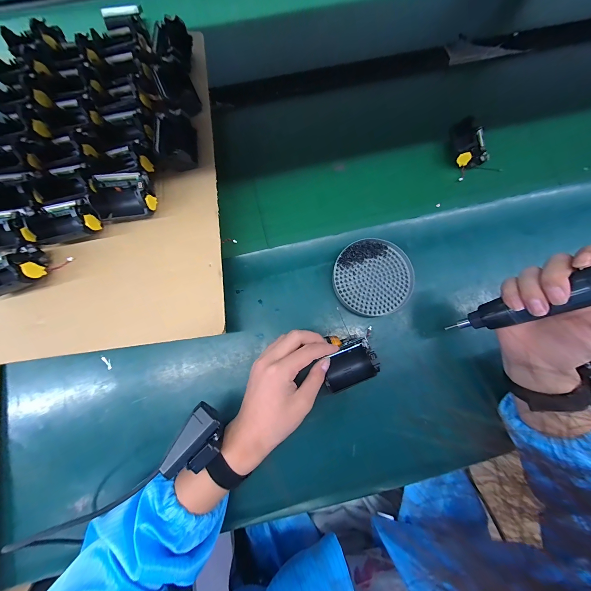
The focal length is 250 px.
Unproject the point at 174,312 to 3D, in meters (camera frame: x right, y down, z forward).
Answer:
(-0.156, 0.023, 0.322)

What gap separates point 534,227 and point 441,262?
164 millimetres

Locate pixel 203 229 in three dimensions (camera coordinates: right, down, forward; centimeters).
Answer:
(-12.7, -9.1, 34.5)

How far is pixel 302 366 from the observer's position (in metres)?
0.28

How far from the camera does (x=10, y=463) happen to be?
13.07 inches

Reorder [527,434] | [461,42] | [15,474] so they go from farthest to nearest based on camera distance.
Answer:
1. [461,42]
2. [15,474]
3. [527,434]

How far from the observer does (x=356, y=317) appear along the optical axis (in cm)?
36.8

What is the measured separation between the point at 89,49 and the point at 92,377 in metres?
0.48

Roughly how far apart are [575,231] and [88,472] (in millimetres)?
797

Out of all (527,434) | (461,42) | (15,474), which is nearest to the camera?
(527,434)

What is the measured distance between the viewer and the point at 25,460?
33.4 centimetres

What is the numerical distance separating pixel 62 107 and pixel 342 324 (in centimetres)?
51.5

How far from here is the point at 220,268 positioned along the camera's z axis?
1.090ft

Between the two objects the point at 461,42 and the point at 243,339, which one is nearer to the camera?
the point at 243,339

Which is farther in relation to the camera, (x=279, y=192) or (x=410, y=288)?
(x=279, y=192)

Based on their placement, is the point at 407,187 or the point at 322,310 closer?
the point at 322,310

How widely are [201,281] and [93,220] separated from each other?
16.0 cm

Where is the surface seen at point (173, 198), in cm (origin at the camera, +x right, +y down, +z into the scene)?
(-17.5, -13.9, 35.8)

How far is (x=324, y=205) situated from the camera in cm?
42.3

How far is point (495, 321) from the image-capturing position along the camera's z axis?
279mm

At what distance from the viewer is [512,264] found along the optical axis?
38.6 centimetres

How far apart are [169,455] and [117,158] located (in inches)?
15.70

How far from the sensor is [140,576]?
0.742 ft
